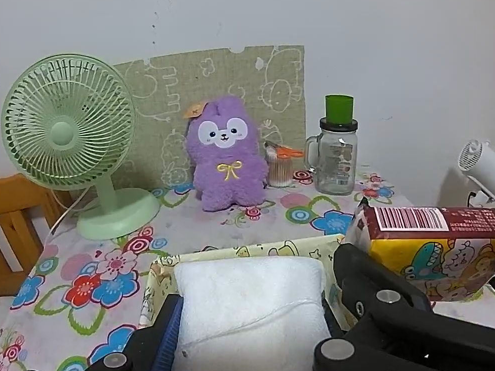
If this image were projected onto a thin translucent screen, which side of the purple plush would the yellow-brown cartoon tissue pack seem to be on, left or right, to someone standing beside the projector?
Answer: right
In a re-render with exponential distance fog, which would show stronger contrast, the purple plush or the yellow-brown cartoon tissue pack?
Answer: the yellow-brown cartoon tissue pack
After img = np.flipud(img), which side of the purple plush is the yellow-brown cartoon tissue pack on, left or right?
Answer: right
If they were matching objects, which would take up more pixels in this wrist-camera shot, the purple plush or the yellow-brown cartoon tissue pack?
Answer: the yellow-brown cartoon tissue pack
